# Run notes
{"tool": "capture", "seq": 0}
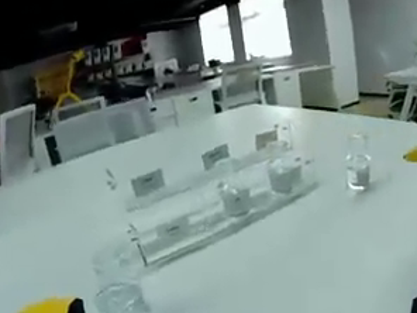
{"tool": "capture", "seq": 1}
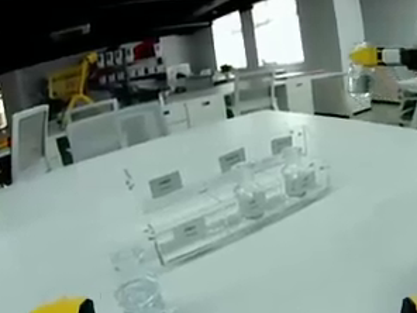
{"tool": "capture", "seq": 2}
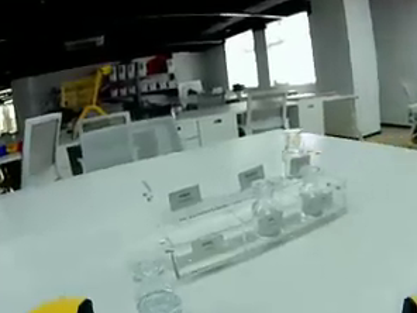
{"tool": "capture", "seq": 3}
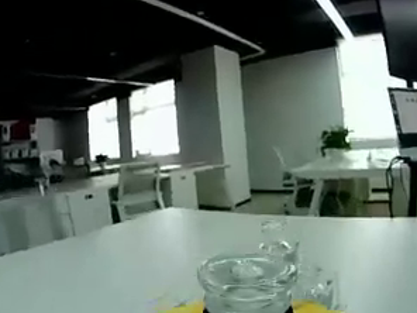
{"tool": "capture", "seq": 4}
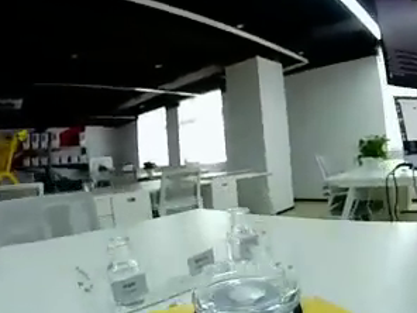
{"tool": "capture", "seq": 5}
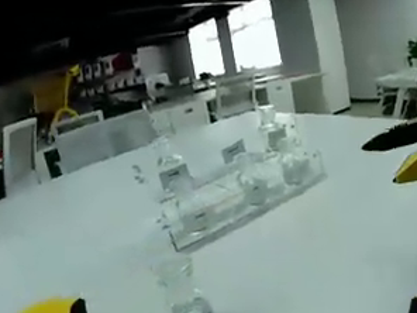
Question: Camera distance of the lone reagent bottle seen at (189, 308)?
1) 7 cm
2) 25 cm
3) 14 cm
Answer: 2

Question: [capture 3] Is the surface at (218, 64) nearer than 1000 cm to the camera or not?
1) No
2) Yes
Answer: 2

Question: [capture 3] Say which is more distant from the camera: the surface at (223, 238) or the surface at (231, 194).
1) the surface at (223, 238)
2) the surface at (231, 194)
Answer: 2

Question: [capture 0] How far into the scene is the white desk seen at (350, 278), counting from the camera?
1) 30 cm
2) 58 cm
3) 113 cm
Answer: 1

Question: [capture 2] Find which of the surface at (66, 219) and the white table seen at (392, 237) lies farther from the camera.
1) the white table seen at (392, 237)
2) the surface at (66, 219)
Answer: 2

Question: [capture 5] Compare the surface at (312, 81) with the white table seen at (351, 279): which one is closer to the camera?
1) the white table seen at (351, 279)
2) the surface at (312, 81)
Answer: 1

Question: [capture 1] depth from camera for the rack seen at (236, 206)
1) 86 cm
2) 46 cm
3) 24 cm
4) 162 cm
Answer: 2

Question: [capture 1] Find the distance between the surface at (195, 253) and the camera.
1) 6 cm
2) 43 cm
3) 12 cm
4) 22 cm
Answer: 2

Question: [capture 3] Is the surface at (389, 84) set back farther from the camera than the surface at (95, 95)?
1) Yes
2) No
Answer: 2

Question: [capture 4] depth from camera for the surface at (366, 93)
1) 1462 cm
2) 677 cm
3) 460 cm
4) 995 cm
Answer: 3

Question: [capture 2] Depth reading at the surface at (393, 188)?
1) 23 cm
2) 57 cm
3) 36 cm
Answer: 2

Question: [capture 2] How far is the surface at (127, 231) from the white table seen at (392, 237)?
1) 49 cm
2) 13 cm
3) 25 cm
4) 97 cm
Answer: 1

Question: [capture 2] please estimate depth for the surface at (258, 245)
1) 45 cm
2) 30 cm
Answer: 1

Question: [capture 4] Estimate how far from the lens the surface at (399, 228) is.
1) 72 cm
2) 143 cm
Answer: 1

